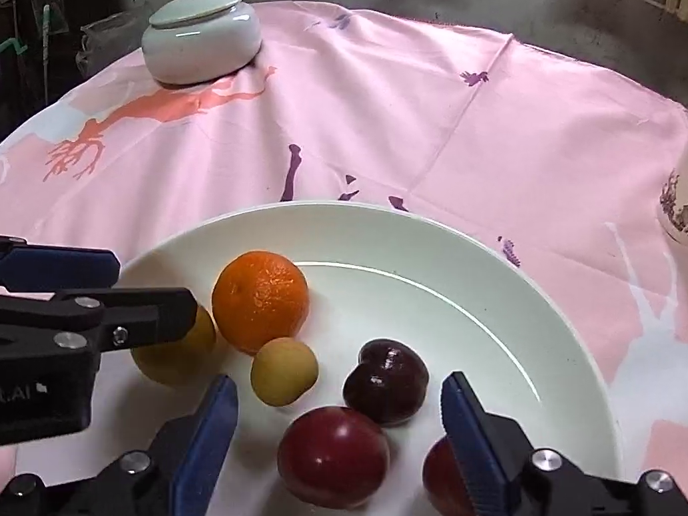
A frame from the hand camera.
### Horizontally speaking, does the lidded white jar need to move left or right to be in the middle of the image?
Right

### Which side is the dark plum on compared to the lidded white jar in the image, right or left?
Right

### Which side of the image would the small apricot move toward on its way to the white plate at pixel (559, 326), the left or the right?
Right

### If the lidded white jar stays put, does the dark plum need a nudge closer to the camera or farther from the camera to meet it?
Farther

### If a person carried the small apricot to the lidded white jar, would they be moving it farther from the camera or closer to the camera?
Farther

